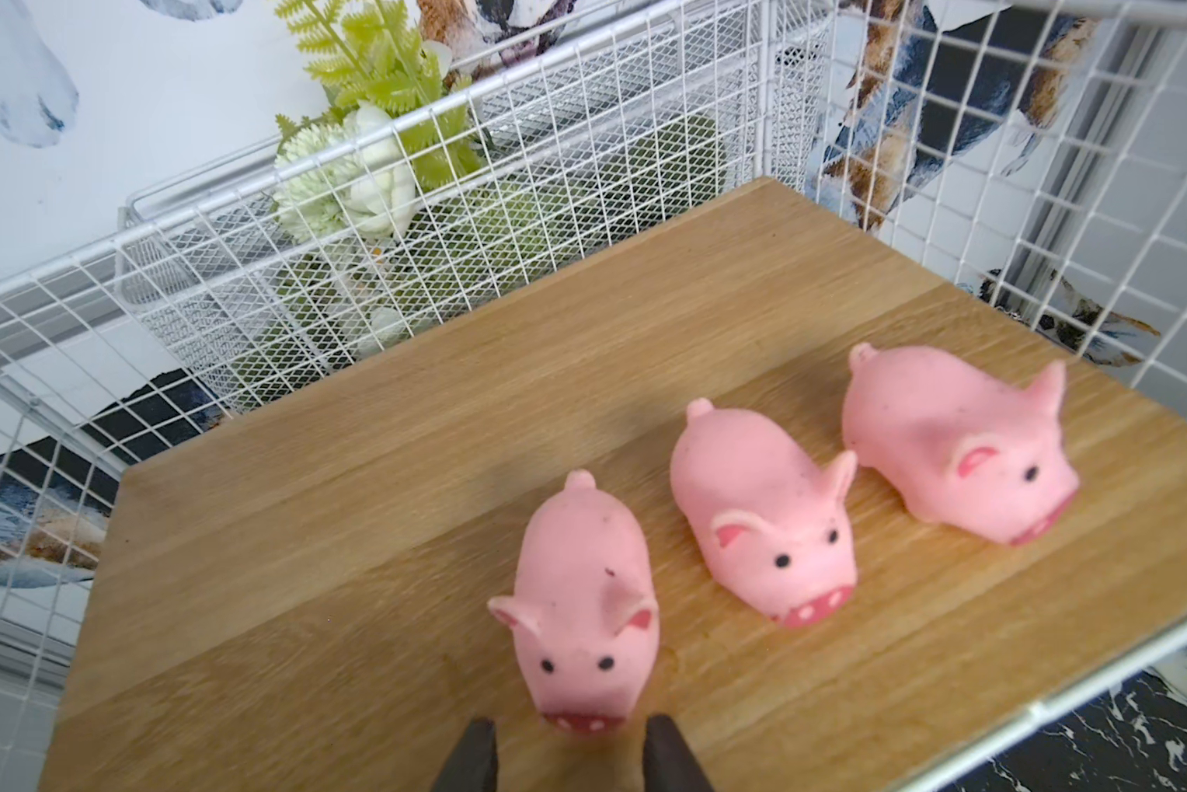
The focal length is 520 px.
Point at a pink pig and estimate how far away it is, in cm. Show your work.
Location: (958, 436)
Edge pixels: (952, 524), (969, 364)
Span in the image = sqrt((969 - 952)**2 + (524 - 364)**2) = 161 px
Actual span ~ 3.2 cm
Distance = focal length * actual span / span in the image = 520 * 3.2 / 161 = 10.3 cm
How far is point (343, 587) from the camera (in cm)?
14.6
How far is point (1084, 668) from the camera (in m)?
0.10
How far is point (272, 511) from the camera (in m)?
0.17
